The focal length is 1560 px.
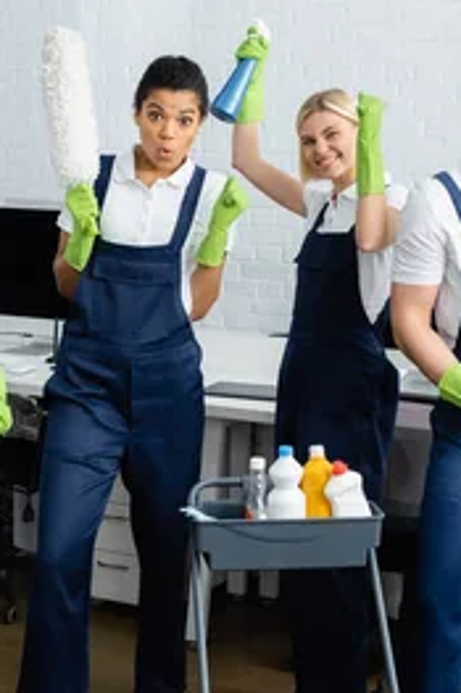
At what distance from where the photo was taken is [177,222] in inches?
136

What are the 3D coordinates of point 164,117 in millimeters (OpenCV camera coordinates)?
(-140, -486, 3301)

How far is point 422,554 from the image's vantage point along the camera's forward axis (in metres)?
3.15

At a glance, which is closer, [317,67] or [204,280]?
[204,280]

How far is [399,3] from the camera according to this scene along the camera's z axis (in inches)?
214

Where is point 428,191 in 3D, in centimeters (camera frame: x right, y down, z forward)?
(39, -31, 311)

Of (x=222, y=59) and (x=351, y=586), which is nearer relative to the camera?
(x=351, y=586)

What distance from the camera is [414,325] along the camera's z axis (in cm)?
312

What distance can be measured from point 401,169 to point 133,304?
91.2 inches

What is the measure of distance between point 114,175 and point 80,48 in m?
0.30

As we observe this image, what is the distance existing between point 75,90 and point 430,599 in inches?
50.9

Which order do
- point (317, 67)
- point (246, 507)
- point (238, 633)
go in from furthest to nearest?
point (317, 67) > point (238, 633) > point (246, 507)

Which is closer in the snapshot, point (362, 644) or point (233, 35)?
point (362, 644)

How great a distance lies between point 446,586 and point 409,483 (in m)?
1.18

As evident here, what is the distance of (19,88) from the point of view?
6.10 metres

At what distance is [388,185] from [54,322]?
1.67m

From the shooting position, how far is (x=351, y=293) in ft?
11.4

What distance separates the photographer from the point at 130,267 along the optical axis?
3.40 metres

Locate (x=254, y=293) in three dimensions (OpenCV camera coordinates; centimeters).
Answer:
(9, -20, 582)

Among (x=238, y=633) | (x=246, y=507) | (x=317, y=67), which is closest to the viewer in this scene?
(x=246, y=507)

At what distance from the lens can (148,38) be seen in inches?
231

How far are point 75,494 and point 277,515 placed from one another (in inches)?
23.5

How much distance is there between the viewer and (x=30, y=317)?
4.95 m
